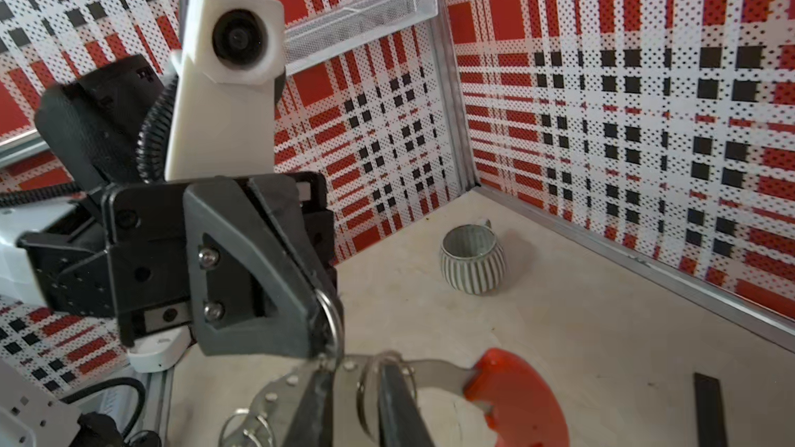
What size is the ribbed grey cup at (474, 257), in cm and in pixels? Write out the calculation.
Actual size ≈ 9.5 cm
Edge pixels: (441, 269), (502, 248)
Apparent size = √((502 - 441)² + (269 - 248)²) = 65 px
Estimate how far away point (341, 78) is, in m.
0.708
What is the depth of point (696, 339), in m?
0.409
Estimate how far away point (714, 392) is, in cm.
36.3
